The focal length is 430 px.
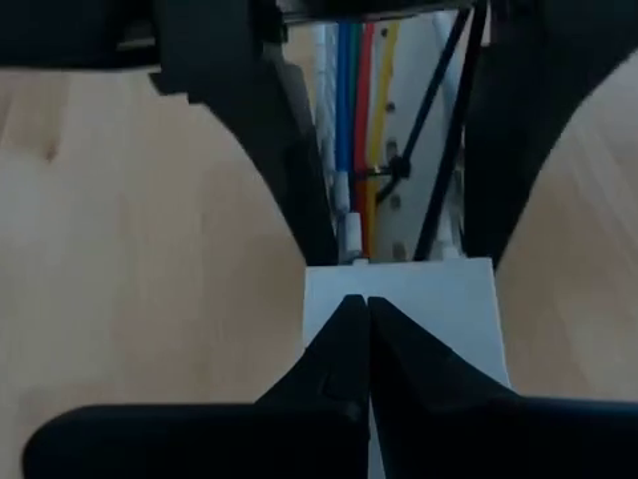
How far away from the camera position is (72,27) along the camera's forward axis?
3.45 inches

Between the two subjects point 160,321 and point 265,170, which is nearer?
point 265,170

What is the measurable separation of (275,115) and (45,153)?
19.9 centimetres

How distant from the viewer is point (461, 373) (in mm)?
66

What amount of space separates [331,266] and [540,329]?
7.8cm

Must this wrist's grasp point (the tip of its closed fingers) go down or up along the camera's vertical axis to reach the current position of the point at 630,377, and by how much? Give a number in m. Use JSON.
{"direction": "down", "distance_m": 0.025}

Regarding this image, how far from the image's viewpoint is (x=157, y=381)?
17.1cm

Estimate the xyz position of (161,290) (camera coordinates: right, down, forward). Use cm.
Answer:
(-6.8, 2.2, 18.8)

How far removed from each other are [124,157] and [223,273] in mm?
94

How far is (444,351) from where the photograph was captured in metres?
0.073

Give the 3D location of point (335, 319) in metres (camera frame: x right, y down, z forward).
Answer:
(0.003, 0.016, 0.089)

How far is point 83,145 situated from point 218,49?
7.21 inches

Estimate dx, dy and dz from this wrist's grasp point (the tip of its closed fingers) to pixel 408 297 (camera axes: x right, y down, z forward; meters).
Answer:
(0.013, -0.003, 0.007)

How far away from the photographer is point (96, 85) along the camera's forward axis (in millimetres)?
258

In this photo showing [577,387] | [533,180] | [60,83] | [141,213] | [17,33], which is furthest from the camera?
[60,83]

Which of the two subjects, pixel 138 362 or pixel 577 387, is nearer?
pixel 577 387

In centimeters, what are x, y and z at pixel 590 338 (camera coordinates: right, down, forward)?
(9.1, 3.3, 14.3)

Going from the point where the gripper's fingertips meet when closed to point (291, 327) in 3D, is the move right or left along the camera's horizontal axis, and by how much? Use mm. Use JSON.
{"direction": "left", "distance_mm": 21}

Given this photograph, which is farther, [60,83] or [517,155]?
[60,83]

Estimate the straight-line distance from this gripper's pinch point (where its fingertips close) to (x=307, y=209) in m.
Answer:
0.032

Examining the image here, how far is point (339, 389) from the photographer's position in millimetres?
62

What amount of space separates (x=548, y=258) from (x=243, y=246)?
0.120m

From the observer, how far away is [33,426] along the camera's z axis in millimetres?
174

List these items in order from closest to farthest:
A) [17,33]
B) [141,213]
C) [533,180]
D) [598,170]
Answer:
[17,33], [533,180], [598,170], [141,213]

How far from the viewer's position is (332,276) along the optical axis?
122 millimetres

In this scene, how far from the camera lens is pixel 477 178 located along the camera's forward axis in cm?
11.5

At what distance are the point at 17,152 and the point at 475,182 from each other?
255mm
